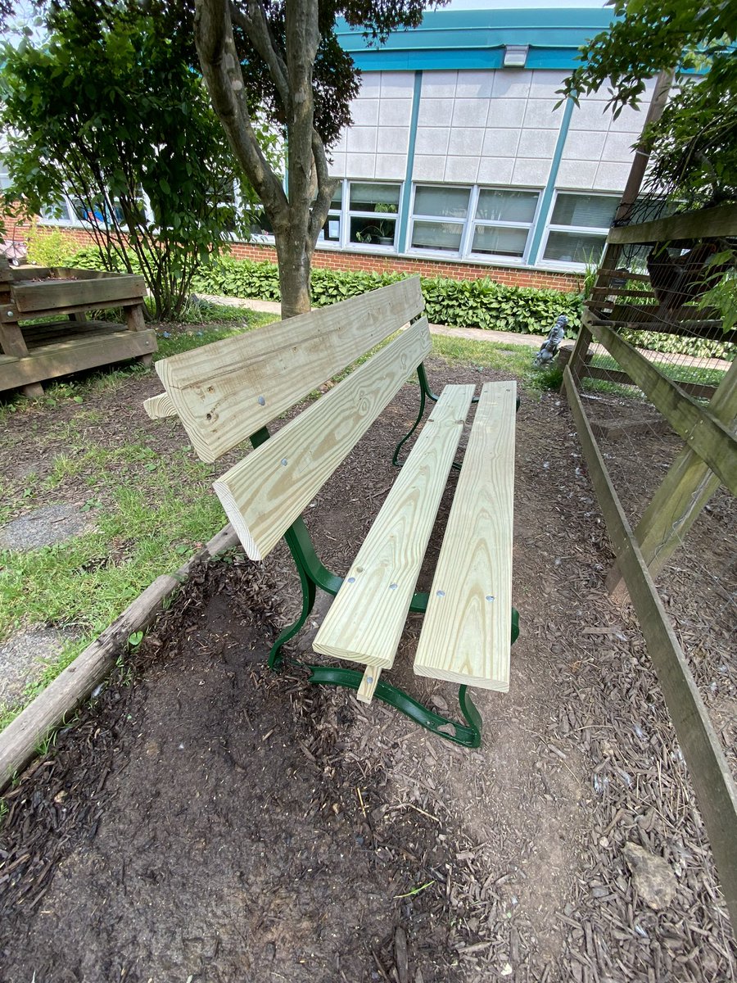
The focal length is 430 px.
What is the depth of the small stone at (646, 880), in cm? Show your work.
Edge pixels: (634, 843), (657, 910)
True size ≈ 18.7 cm
Size in pixels = √((657 - 634)² + (910 - 843)²) = 71 px
Depth = focal length · true size / size in pixels = 430 · 18.7 / 71 = 113.3 cm
